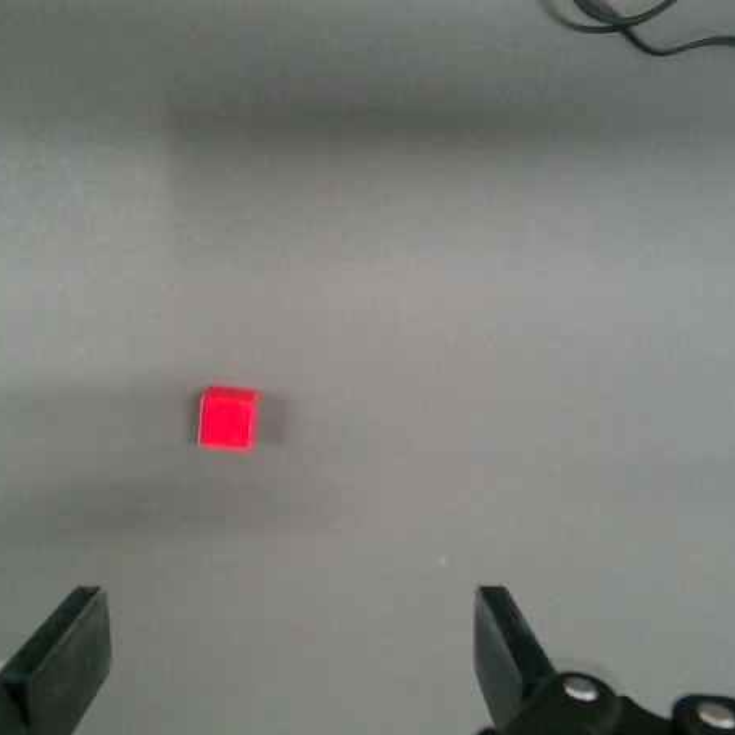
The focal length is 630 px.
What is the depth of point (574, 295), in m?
0.457
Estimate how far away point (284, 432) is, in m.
0.472
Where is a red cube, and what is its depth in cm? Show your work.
Position in the image: (228, 406)
Endpoints: (223, 449), (230, 388)
Size in the image = √((230 - 223)² + (449 - 388)²) = 61 px
Actual size ≈ 4.4 cm
Depth = focal length × actual size / size in the image = 630 × 4.4 / 61 = 45.4 cm
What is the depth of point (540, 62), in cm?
42.2
